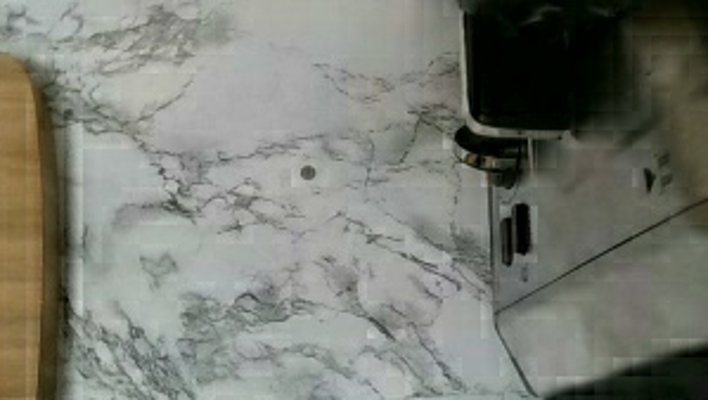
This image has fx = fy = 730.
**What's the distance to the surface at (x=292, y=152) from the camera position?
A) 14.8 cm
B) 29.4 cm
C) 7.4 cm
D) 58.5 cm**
B) 29.4 cm

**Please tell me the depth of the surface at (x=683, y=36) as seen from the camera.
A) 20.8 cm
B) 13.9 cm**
B) 13.9 cm

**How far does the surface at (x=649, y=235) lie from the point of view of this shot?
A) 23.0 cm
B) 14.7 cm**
B) 14.7 cm

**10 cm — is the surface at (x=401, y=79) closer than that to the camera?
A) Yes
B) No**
B) No

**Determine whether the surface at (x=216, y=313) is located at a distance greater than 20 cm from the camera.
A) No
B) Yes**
B) Yes

